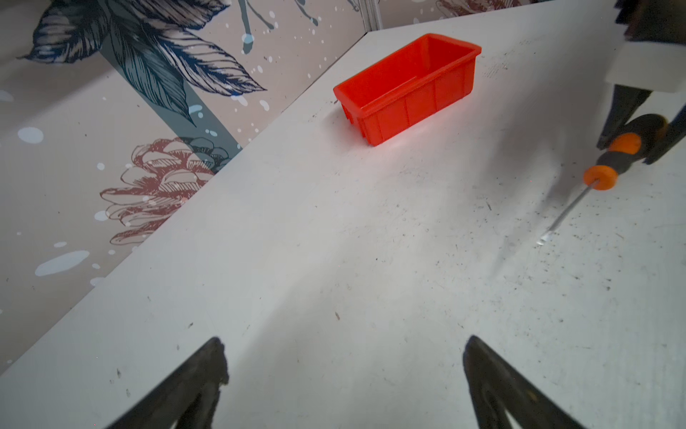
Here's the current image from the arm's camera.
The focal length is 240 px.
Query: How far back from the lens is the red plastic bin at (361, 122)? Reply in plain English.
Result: About 366 mm.
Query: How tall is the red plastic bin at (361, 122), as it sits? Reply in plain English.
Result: It's 60 mm tall.
